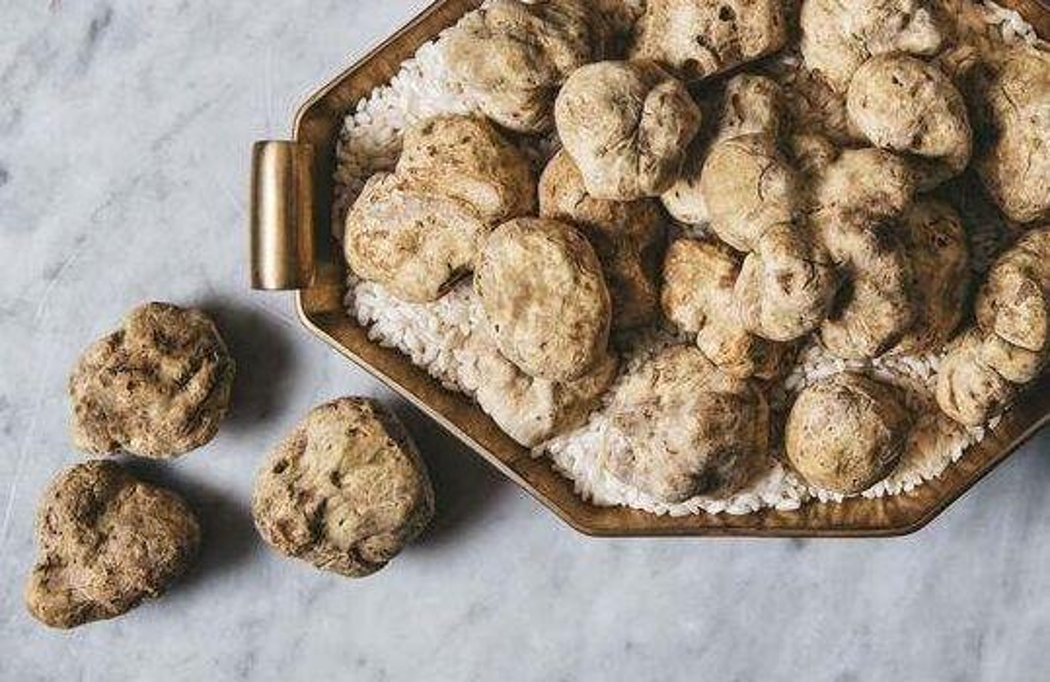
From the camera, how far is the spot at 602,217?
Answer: Approx. 776 mm.
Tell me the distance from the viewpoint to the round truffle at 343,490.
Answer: Approx. 822 mm.
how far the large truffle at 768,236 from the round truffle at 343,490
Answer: Approx. 208 mm.
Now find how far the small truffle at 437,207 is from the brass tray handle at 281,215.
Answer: Approx. 60 mm.
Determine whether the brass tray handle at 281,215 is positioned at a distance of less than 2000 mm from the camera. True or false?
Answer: True.
